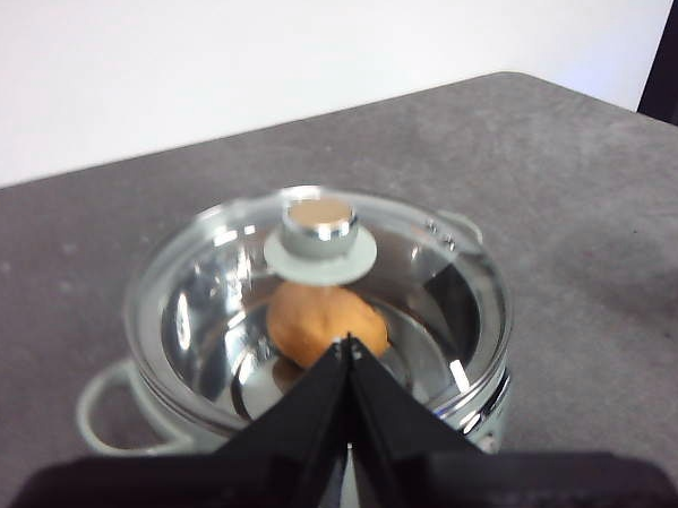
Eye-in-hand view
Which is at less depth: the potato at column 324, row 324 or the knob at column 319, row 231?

knob

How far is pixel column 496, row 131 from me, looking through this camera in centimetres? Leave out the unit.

85.8

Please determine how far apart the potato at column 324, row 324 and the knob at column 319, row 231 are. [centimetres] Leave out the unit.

10.1

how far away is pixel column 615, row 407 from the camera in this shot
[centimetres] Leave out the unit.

42.1

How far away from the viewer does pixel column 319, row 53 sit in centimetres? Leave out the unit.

84.8

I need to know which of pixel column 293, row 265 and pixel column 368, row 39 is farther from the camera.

pixel column 368, row 39

